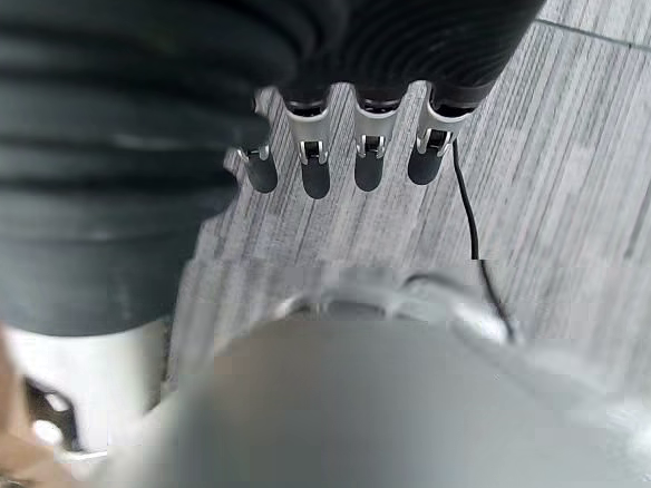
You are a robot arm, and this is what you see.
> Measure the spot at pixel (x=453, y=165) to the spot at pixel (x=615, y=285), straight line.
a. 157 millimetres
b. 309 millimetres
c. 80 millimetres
b
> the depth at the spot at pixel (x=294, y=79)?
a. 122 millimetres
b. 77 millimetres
b
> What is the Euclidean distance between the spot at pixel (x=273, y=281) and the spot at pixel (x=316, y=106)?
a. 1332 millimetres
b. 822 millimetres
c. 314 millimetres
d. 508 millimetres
d
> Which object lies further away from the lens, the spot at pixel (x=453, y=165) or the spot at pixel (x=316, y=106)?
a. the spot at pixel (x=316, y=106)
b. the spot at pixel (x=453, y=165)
b
